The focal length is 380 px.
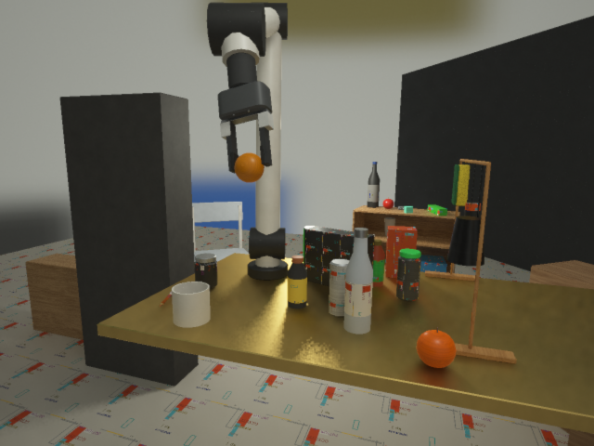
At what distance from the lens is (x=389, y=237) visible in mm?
1206

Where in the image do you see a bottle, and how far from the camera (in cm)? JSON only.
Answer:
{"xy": [297, 283], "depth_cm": 96.4}

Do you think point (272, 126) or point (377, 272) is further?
point (377, 272)

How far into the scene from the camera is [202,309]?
0.874 meters

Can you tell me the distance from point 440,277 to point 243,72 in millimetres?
878

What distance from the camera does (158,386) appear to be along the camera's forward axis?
2.050 metres

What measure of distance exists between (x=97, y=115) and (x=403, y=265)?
5.558 feet

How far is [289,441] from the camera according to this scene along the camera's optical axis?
1.672 m

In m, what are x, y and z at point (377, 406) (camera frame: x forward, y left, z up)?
(1.912, -0.403, -0.921)

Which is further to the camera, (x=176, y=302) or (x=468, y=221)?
(x=176, y=302)

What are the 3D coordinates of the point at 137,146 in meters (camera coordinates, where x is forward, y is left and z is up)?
(1.867, 0.781, 0.376)

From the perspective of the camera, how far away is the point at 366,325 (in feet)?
2.770

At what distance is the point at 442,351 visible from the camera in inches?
26.96

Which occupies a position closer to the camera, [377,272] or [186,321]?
[186,321]

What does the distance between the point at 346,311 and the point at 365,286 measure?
0.076m

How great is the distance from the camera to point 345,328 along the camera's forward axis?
33.88 inches

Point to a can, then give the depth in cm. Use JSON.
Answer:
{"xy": [337, 287], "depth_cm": 91.3}

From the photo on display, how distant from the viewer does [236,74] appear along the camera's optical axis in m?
0.770

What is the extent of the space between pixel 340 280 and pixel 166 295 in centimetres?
49.4

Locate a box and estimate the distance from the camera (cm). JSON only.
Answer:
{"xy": [398, 242], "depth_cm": 120.4}

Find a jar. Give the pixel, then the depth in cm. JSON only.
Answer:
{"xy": [206, 269], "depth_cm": 108.9}
